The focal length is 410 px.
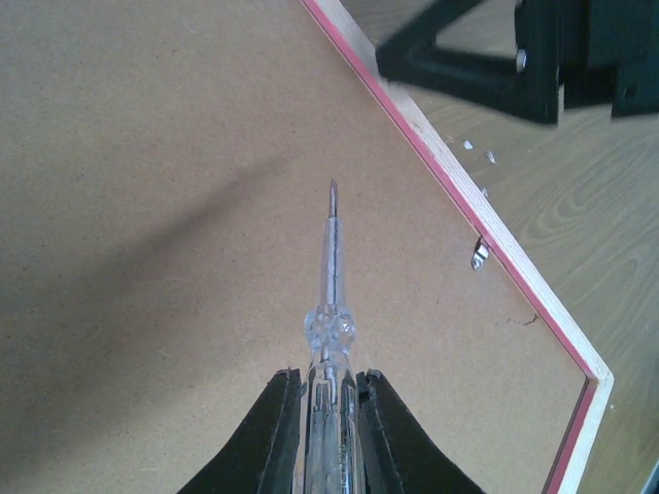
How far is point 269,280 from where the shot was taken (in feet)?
0.577

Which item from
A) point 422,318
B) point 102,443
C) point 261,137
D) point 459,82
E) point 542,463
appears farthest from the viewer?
point 542,463

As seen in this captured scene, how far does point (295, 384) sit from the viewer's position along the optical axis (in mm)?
82

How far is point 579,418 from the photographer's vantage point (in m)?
0.262

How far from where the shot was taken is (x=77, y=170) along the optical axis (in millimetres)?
148

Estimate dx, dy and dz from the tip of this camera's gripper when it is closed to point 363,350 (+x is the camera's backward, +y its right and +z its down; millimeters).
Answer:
(-98, 16, 13)

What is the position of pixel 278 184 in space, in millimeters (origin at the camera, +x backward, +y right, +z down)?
(-186, -23, -31)

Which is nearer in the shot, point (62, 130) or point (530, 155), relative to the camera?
point (62, 130)

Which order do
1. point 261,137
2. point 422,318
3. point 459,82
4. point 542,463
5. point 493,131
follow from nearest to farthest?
point 459,82, point 261,137, point 422,318, point 542,463, point 493,131

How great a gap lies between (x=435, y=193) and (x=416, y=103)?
56mm

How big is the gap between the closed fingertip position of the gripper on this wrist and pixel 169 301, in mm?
88

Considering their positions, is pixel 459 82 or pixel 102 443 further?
pixel 459 82

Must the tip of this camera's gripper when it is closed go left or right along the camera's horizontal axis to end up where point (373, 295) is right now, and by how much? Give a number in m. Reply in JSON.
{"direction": "right", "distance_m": 0.022}

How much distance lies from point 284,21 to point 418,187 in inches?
4.41

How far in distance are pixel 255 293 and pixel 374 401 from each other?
108 millimetres

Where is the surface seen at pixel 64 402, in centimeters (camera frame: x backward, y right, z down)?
(-13.4, -8.9, 5.1)

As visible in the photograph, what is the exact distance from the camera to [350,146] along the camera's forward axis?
0.688 feet

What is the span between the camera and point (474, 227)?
0.245 m

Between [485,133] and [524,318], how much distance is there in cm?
12.3

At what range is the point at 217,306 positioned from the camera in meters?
0.164

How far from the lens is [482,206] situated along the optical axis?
249 mm

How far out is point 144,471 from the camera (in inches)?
5.59

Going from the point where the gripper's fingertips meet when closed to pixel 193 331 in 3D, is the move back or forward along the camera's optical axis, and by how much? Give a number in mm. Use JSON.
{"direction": "forward", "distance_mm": 62}

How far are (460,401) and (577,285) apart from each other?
5.51 inches

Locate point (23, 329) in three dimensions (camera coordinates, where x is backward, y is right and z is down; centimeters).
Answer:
(-13.2, -10.1, 2.6)
